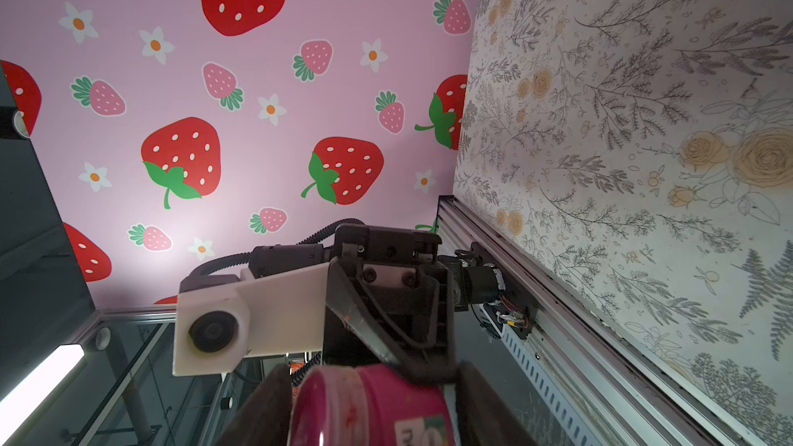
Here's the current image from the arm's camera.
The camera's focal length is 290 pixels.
How far are the pincers' tips from the pink paint jar in inches? -> ~0.7 inches
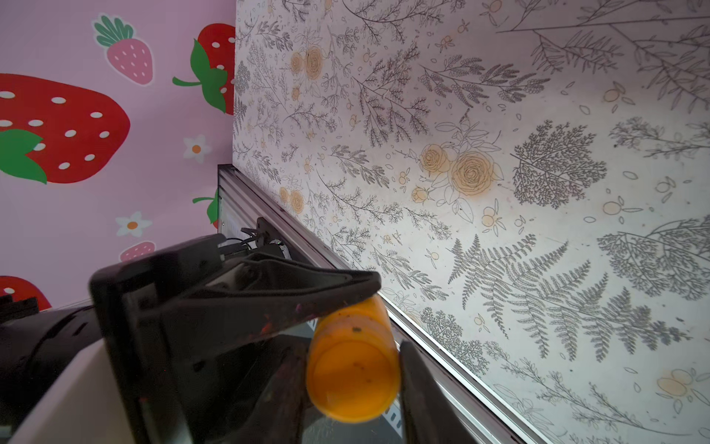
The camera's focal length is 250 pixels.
How far are the pincers' tips from the orange paint jar in inches? -> ~0.5 inches
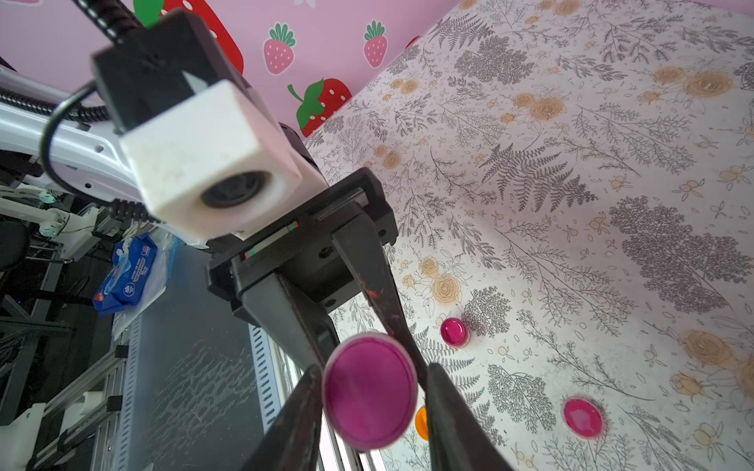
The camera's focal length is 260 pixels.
How far are the pincers' tips from the magenta cap located at (370, 388) in inches? -> ~0.3 inches
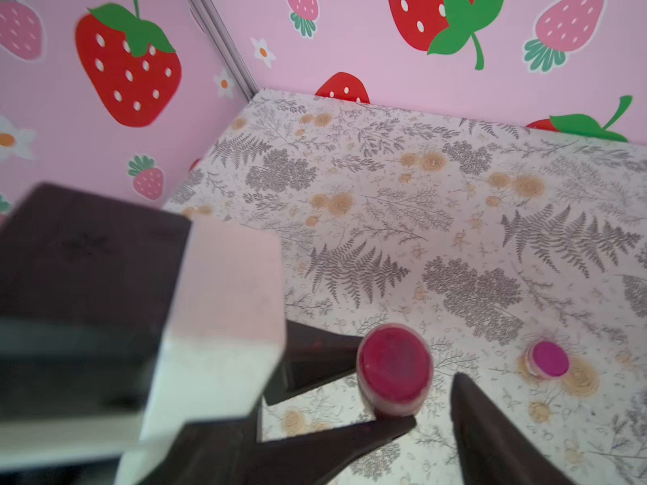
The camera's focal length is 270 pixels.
How far are the pincers' tips from the magenta jar located at (394, 364) in inches? -> ~0.8 inches
